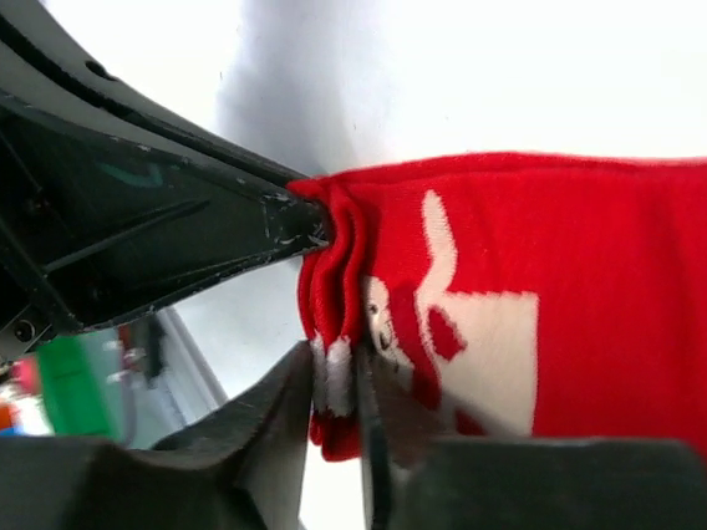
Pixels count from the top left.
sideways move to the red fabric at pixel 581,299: 47 mm to the right
